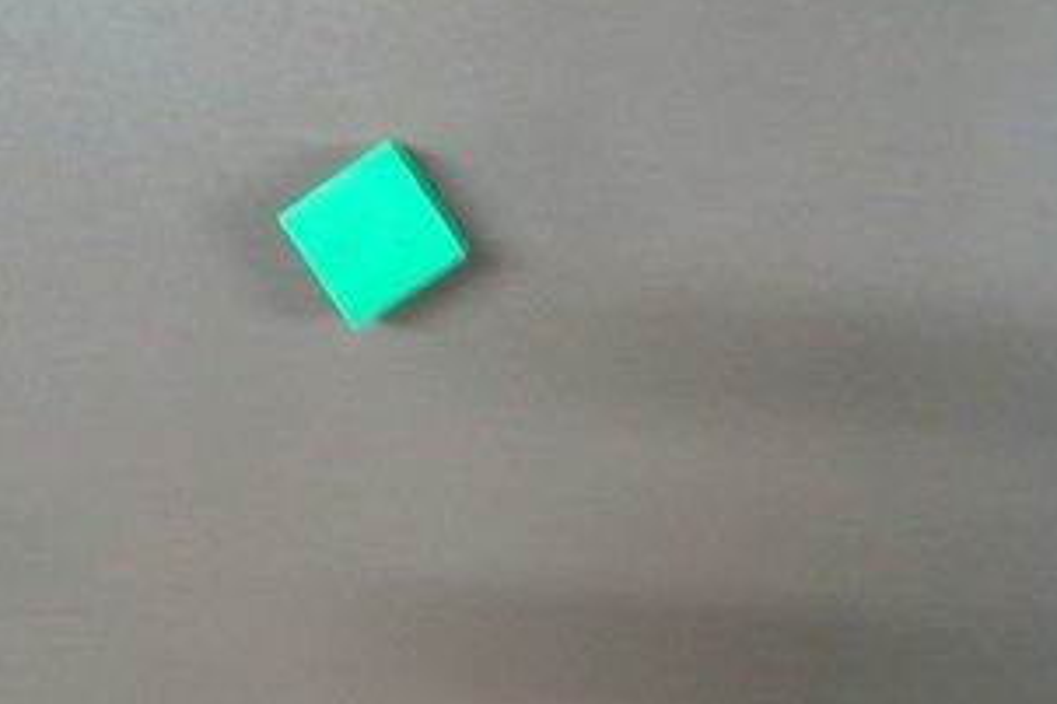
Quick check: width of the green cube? About 3.5 centimeters across.
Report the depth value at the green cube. Roughly 34.4 centimeters from the viewpoint.
